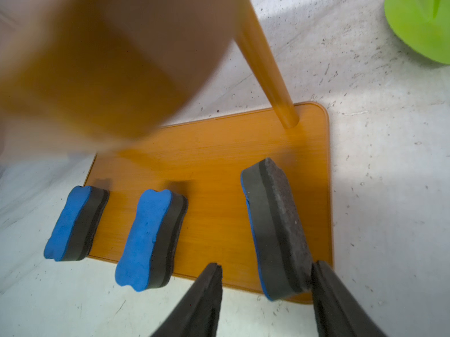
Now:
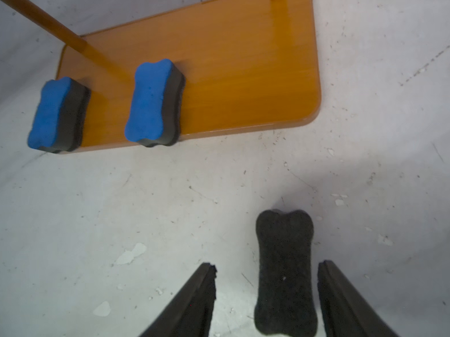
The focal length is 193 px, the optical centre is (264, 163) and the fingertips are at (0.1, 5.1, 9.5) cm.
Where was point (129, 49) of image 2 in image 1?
[147, 158]
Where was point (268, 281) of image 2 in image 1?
out of view
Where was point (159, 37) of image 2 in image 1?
[174, 150]
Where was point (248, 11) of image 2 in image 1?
[258, 135]
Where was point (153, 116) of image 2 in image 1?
[142, 261]
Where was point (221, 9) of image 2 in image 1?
[232, 129]
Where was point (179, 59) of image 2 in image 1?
[186, 179]
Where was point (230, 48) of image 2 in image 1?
[235, 177]
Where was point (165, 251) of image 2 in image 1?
out of view
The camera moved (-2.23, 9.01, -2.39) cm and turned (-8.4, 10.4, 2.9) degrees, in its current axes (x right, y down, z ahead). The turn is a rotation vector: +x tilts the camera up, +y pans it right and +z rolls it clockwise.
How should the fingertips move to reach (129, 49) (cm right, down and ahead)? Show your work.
Match in image 1: (147, 158)
Lens distortion: small, but non-square pixels can throw off triangulation
Depth by eye ≈ 21.4 cm
Right of the camera ≈ -15.0 cm
Down from the camera ≈ -11.8 cm
From the fingertips = (right, down, depth) - fingertips = (-15.0, -11.8, 21.4) - (0.1, 5.1, 9.5) = (-15.1, -16.9, 11.9) cm
Would the fingertips close on that exact spot? no
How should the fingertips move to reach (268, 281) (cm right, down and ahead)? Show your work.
Match in image 1: out of view, so can't triangulate
Depth by eye ≈ 12.4 cm
Right of the camera ≈ 0.3 cm
Down from the camera ≈ 7.1 cm
From the fingertips = (right, down, depth) - fingertips = (0.3, 7.1, 12.4) - (0.1, 5.1, 9.5) = (0.2, 2.0, 2.9) cm
Would the fingertips close on that exact spot? no
